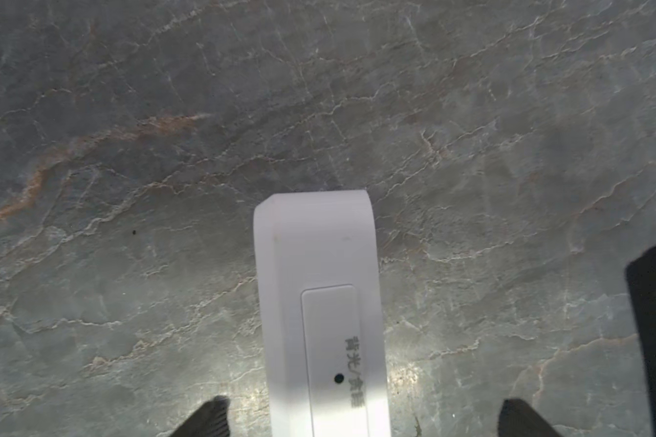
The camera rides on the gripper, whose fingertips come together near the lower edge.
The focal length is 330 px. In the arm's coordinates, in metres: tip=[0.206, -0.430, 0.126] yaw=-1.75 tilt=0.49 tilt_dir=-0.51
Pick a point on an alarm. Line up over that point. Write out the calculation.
Alarm: at (324, 330)
Going straight down, the gripper lands at: (342, 376)
Gap right in the picture ≈ -0.007 m
Gap up in the picture ≈ 0.017 m
Picture right, in the arm's axes = (cos(yaw), sin(yaw)) = (cos(-1.75), sin(-1.75)) = (-0.178, -0.984)
Picture up, in the arm's axes = (-sin(yaw), cos(yaw)) = (0.984, -0.178)
Move = gap right × picture right + gap up × picture up = -0.007 × (-0.178, -0.984) + 0.017 × (0.984, -0.178) = (0.018, 0.004) m
Goal = tip + move = (0.206, -0.430) + (0.018, 0.004) = (0.224, -0.426) m
Distance to move = √(0.018² + 0.004²) = 0.018 m
Lined up before the move (within 0.02 m)? 0.018 < 0.02, so yes
